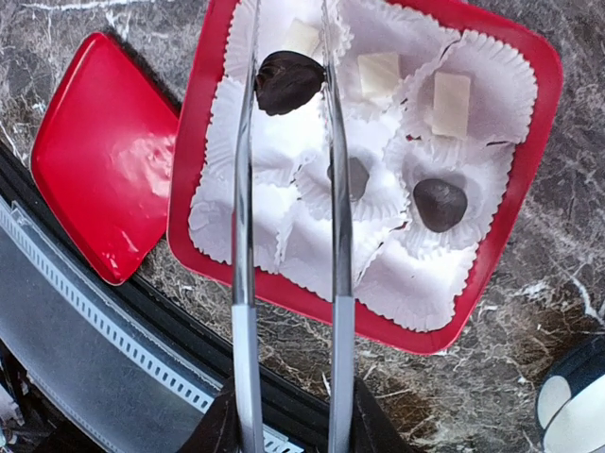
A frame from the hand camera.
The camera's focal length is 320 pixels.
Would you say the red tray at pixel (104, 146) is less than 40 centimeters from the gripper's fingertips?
Yes
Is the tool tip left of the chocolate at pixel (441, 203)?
Yes
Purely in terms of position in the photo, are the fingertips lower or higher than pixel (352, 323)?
Lower.
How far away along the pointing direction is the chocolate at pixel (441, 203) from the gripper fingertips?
About 0.104 meters.
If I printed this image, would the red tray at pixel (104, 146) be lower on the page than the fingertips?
No.
